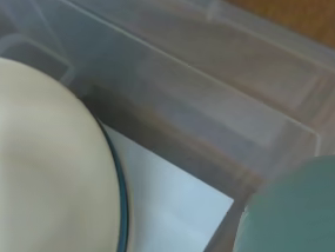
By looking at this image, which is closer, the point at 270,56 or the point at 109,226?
the point at 109,226

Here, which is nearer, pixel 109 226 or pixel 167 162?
pixel 109 226

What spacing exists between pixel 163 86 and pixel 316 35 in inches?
4.89

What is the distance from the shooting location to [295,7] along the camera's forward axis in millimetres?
303

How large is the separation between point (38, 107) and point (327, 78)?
0.197m

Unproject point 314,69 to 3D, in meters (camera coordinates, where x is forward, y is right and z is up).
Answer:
(0.276, 0.109, 0.042)

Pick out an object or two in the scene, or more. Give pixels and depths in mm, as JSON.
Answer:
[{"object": "white label", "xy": [167, 225], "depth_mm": 251}]

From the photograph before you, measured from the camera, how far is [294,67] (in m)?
0.281

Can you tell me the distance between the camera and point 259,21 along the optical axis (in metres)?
0.306

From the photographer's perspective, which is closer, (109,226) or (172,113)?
(109,226)

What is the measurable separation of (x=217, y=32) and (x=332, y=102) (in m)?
0.108

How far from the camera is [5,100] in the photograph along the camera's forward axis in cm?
25.8

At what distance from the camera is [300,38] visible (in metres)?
0.290

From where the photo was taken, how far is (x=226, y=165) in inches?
10.29

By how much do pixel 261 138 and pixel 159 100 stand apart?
0.084 metres

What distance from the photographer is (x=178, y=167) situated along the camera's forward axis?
10.55 inches

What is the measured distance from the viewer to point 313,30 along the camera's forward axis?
0.290m

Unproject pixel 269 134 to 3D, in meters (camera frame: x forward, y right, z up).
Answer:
(0.263, 0.072, -0.006)
